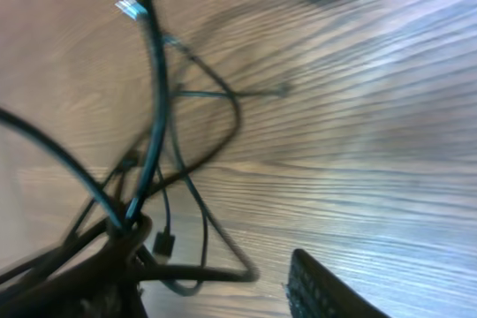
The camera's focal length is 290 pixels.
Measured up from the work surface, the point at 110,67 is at 0 millimeters.
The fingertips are 198 millimeters off the work surface.
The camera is 265 millimeters above the work surface.
